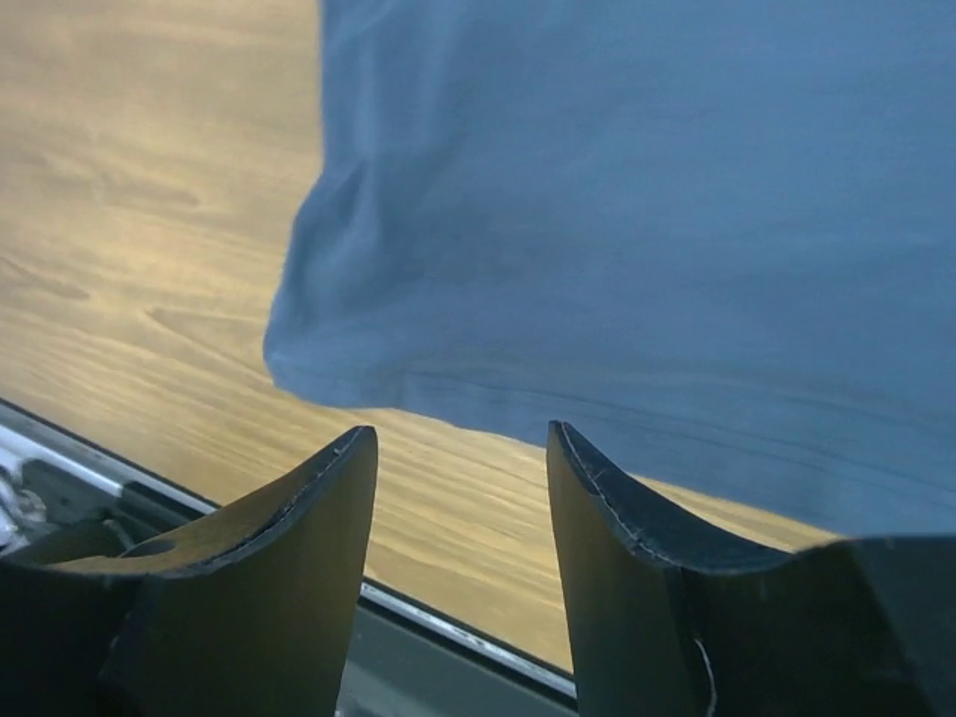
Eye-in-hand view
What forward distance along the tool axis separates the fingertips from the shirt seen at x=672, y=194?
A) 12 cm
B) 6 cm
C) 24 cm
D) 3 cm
A) 12 cm
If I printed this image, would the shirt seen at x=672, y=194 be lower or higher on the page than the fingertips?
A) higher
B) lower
A) higher
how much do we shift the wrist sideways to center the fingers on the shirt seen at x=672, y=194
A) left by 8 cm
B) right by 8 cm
B) right by 8 cm
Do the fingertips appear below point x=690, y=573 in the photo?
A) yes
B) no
B) no
